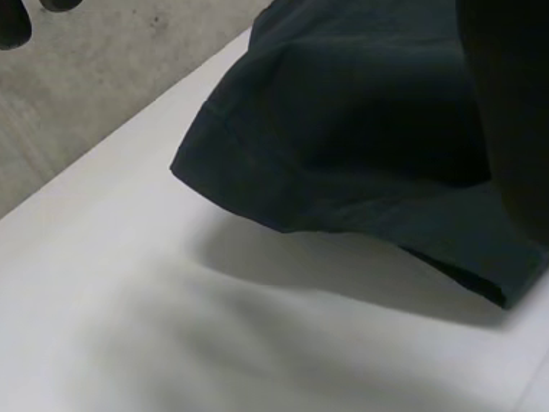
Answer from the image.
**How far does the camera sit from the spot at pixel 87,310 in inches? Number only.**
12.8

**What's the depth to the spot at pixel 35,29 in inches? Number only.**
22.6

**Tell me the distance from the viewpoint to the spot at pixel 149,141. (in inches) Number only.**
21.1

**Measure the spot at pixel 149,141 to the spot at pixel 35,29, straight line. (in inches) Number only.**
7.4

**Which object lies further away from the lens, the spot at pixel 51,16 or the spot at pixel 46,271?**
spot at pixel 51,16

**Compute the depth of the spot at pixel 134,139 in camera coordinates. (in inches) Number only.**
22.4

